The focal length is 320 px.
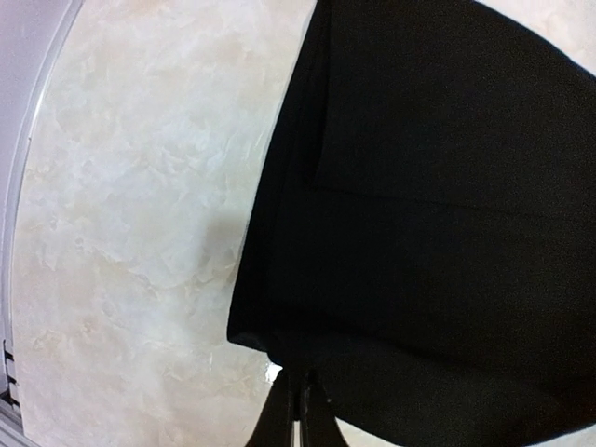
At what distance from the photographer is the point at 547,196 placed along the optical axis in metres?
0.182

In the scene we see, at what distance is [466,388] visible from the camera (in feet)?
0.604

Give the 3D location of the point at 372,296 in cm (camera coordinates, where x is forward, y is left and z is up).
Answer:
(18.2, -4.6, -4.6)

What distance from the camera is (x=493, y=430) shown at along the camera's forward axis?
0.183 m

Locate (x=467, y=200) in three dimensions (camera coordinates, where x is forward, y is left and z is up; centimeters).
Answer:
(18.1, -10.9, 1.1)

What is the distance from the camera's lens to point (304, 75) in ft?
0.586

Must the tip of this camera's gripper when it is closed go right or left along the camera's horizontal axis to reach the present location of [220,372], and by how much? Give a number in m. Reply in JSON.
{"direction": "left", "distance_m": 0.049}

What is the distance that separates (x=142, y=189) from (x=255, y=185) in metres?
0.071

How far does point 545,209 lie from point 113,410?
35.4 centimetres

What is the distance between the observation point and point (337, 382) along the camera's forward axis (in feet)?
0.600

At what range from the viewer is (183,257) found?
0.181 metres

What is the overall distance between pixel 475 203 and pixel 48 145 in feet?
0.974

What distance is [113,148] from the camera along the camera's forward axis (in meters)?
0.179

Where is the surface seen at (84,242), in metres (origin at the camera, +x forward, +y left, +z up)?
(0.180, 0.141, -0.016)

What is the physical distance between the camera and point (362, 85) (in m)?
0.177

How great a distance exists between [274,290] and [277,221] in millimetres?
40

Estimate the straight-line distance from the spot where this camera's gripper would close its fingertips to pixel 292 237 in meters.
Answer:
0.097

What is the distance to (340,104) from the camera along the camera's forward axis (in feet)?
0.583

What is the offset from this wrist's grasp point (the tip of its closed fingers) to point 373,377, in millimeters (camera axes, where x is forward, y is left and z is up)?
(91, -50, -50)

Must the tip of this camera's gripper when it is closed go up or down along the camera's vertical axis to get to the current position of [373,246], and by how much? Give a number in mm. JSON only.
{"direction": "up", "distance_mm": 37}

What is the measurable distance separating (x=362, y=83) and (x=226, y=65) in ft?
0.278

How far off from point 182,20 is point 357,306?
0.220 metres
